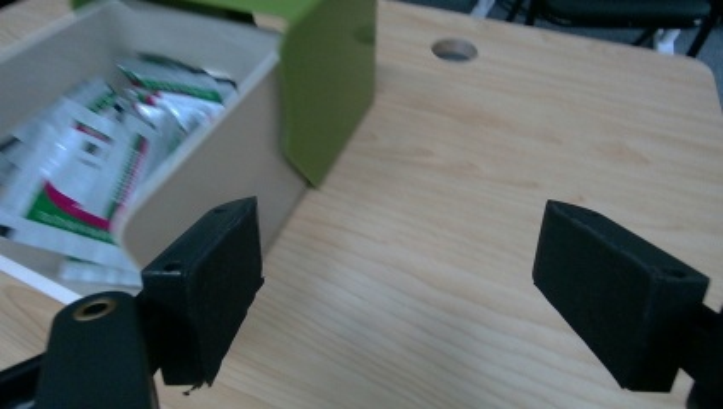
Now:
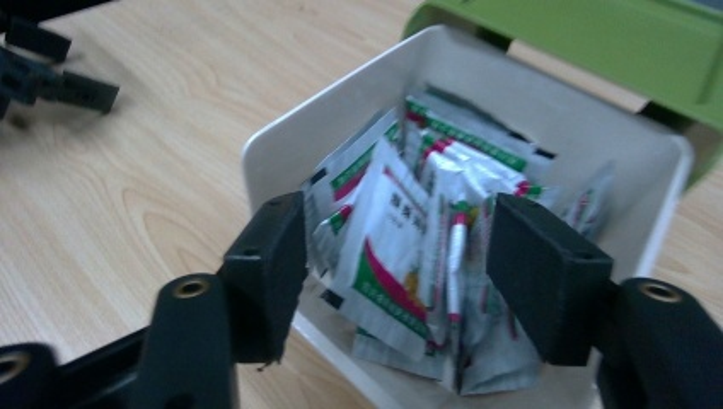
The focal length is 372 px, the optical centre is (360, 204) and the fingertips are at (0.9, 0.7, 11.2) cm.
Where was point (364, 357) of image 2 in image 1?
[79, 279]
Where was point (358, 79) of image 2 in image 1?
[39, 55]
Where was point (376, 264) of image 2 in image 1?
[61, 198]
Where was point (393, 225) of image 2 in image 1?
[87, 167]
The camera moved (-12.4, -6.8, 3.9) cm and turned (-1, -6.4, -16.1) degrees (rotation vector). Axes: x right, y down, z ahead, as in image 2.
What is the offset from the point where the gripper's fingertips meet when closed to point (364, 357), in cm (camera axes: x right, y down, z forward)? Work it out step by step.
Same point in image 1: (79, 279)
Lens distortion: small
Without the rotation = (79, 279) rotated by (1, 6.4, 16.1) degrees = (132, 198)
Parallax in x = 132 − 364 = -232 px
Pixels from centre = 132 − 360 = -228 px
Depth = (focal length × move right − pixels from centre × move ahead) ÷ parallax = (372 × (-12.4) − (-228) × 3.9) ÷ (-232) = (-4612.8 − (-889.2)) ÷ (-232) = -3723.6 ÷ (-232) = 16.1 cm
Right of the camera = (x − centre x) × depth ÷ focal length = (364 − 360) × 16.1 ÷ 372 = 0.2 cm
Down from the camera = (y − centre y) × depth ÷ focal length = (357 − 204) × 16.1 ÷ 372 = 6.6 cm
Offset = (right, down, depth) − fingertips = (0.2, 6.6, 16.1) − (0.9, 0.7, 11.2) = (-0.7, 5.9, 4.9) cm
Between the fingers? no
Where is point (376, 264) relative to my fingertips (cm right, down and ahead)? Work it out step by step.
Same point in image 1: (61, 198)
Lens distortion: small
Without the rotation = (61, 198) rotated by (1, 6.4, 16.1) degrees = (136, 121)
Parallax in x = 136 − 376 = -240 px
Pixels from centre = 136 − 360 = -224 px
Depth = (focal length × move right − pixels from centre × move ahead) ÷ parallax = (372 × (-12.4) − (-224) × 3.9) ÷ (-240) = (-4612.8 − (-873.6)) ÷ (-240) = -3739.2 ÷ (-240) = 15.6 cm
Right of the camera = (x − centre x) × depth ÷ focal length = (376 − 360) × 15.6 ÷ 372 = 0.7 cm
Down from the camera = (y − centre y) × depth ÷ focal length = (264 − 204) × 15.6 ÷ 372 = 2.5 cm
Offset = (right, down, depth) − fingertips = (0.7, 2.5, 15.6) − (0.9, 0.7, 11.2) = (-0.2, 1.8, 4.4) cm
Between the fingers? no
